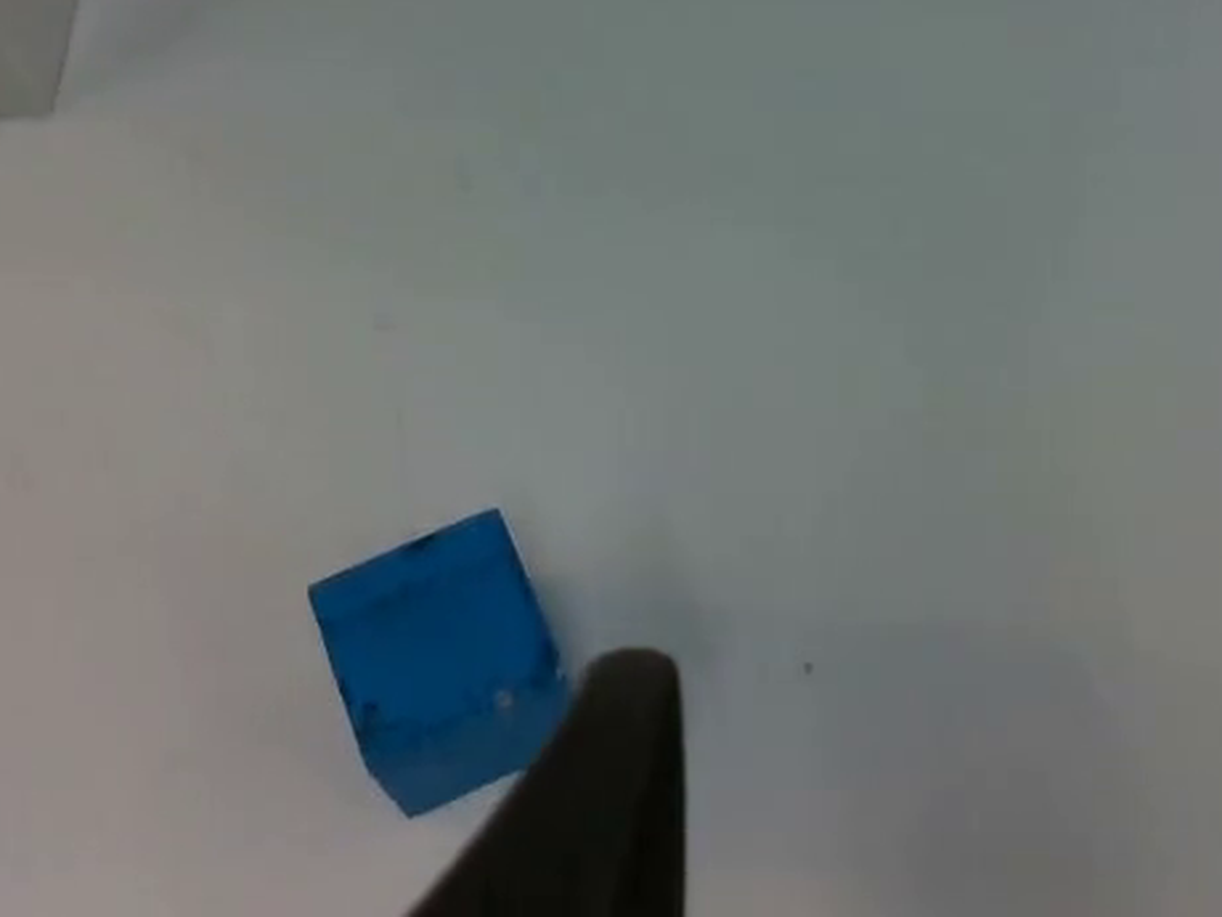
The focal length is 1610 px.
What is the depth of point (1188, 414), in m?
0.468
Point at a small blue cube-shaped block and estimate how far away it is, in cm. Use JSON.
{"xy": [444, 653], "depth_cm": 38.6}
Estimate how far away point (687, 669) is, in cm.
43.4
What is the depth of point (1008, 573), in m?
0.444
